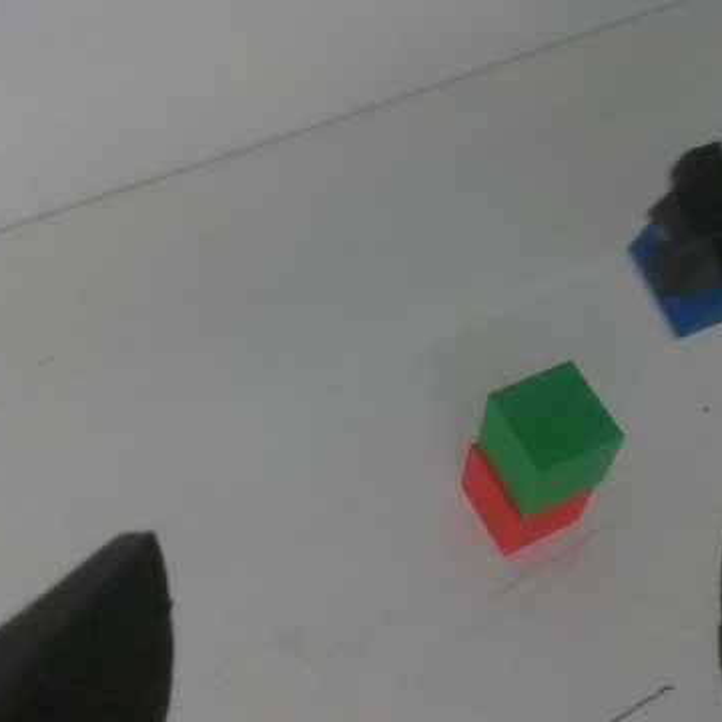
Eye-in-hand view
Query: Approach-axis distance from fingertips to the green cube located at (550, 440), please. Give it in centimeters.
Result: approx. 28.7 centimeters
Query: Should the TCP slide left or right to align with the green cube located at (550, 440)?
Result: right
